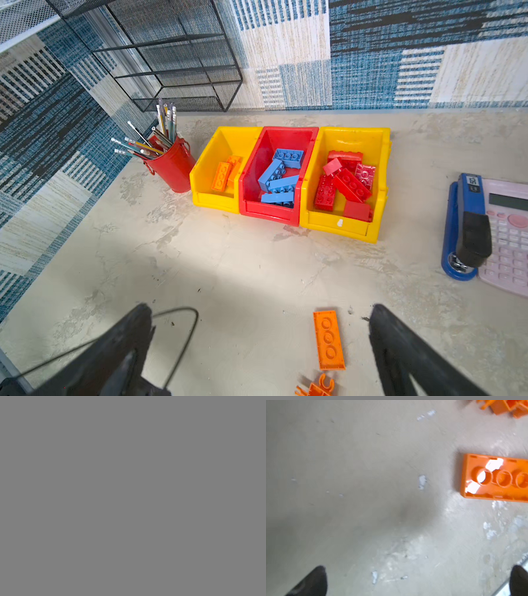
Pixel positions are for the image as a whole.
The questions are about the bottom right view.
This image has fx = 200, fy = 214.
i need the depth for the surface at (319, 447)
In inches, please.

About 6.0 in.

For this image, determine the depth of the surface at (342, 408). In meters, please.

That's 0.147 m.

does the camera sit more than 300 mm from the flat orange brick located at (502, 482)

Nope

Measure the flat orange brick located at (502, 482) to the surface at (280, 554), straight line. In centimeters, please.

Around 17.8 cm.

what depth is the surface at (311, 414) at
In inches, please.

About 5.8 in from the camera.

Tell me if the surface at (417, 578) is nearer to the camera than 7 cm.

Nope

